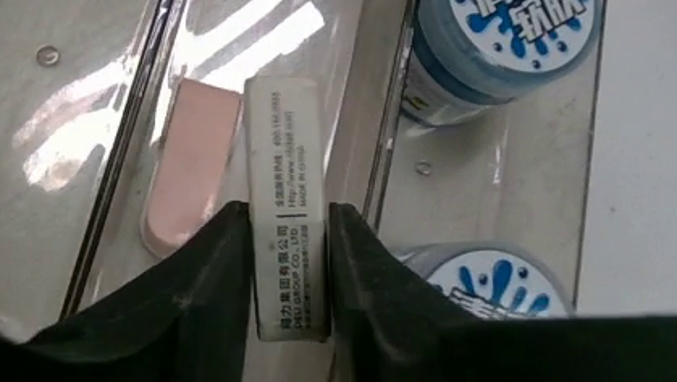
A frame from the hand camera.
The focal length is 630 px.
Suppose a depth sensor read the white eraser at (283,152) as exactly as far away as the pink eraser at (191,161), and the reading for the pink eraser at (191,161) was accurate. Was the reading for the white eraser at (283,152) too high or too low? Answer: Too high.
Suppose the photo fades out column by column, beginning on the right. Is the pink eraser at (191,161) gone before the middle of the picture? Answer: No.
